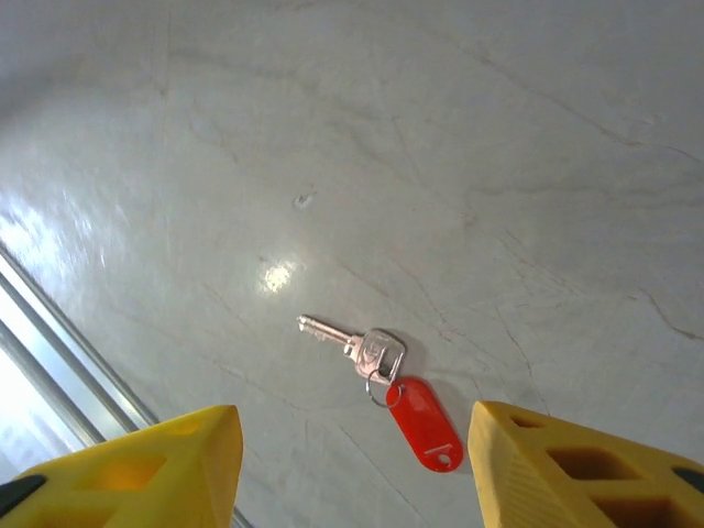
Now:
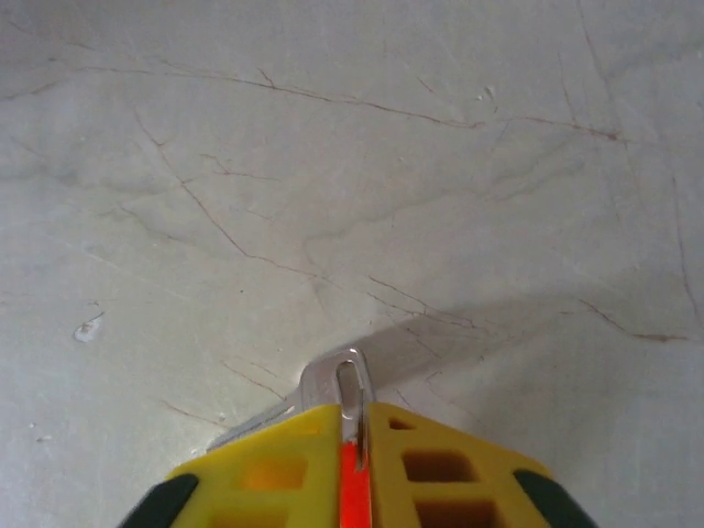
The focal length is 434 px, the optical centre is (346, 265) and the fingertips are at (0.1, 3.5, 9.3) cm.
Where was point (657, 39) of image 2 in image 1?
out of view
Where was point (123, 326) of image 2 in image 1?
[327, 206]
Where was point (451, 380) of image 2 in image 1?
[534, 312]
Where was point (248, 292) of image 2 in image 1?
[417, 211]
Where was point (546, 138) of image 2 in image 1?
[686, 171]
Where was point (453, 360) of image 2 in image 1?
[540, 300]
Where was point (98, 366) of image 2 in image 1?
[305, 227]
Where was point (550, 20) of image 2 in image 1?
out of view
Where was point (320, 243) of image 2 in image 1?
[479, 195]
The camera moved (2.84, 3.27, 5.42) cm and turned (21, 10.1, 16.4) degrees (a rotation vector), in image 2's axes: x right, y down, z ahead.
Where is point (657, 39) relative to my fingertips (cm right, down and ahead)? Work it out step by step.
Same point in image 1: out of view, so can't triangulate
Depth by eye ~ 11.5 cm
Right of the camera = (x - centre x) * depth / focal length = (657 - 346) * 11.5 / 434 = 8.2 cm
Down from the camera = (y - centre y) * depth / focal length = (39 - 265) * 11.5 / 434 = -6.0 cm
From the fingertips = (right, down, depth) - fingertips = (8.2, -6.0, 11.5) - (0.1, 3.5, 9.3) = (8.1, -9.5, 2.2) cm
Between the fingers? no
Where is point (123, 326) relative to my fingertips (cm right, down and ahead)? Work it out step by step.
Same point in image 1: (327, 206)
Lens distortion: small
Without the rotation = (327, 206) rotated by (-21, -10.1, -16.4) degrees = (255, 386)
Shift in x = 255 - 123 = 132 px
Pixels from centre = 255 - 346 = -91 px
Depth = (focal length * move right - pixels from centre * move ahead) / shift = (434 * 2.84 - (-91) * 5.42) / 132 = (1232.56 - (-493.22)) / 132 = 1725.78 / 132 = 13.1 cm
Right of the camera = (x - centre x) * depth / focal length = (123 - 346) * 13.1 / 434 = -6.7 cm
Down from the camera = (y - centre y) * depth / focal length = (326 - 265) * 13.1 / 434 = 1.8 cm
From the fingertips = (right, down, depth) - fingertips = (-6.7, 1.8, 13.1) - (0.1, 3.5, 9.3) = (-6.8, -1.7, 3.8) cm
Between the fingers? no
